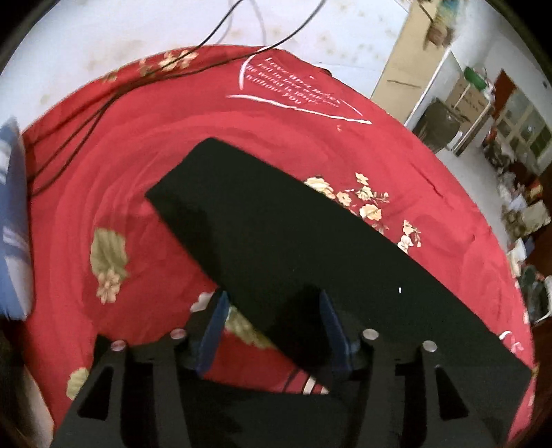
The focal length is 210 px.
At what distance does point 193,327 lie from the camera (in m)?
0.08

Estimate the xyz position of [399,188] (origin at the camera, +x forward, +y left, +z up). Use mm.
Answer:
(208, -145, 56)

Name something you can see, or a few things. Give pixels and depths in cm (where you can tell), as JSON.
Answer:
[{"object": "black pants", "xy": [310, 262], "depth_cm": 14.7}, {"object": "blue striped cushion", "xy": [12, 220]}, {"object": "red bedspread", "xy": [145, 165], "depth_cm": 16.6}]

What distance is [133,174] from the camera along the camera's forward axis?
0.16m

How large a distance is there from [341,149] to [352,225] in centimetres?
10.7

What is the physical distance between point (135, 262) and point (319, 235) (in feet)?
0.45

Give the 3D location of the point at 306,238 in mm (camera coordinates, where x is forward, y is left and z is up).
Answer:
(154, -25, -1)

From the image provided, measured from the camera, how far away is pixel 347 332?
3.16 inches

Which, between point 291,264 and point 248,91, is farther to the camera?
point 248,91

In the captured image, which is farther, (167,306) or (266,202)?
(266,202)

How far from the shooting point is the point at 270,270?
0.14 meters

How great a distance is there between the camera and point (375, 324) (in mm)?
132

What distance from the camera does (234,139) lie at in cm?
19.6

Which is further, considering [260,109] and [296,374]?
[260,109]

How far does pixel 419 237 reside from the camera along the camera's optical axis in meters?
0.18

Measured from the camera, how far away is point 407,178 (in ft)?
0.72

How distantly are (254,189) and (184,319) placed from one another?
0.362 ft

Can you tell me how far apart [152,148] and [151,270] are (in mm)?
127
